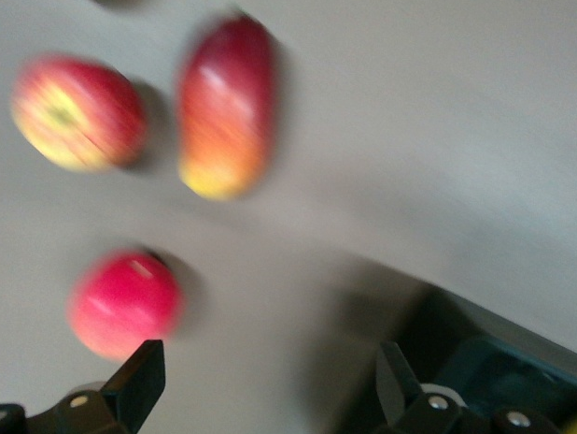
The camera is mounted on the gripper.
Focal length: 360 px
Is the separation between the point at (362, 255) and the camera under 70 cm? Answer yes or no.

yes

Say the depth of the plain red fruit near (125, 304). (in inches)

Close to 10.0 in.

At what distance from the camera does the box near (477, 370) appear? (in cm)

Looks like 31.9 cm.

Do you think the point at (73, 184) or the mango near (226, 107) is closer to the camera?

Closer: the mango near (226, 107)

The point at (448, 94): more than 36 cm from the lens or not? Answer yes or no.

no

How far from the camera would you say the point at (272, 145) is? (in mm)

Maybe 284 mm.

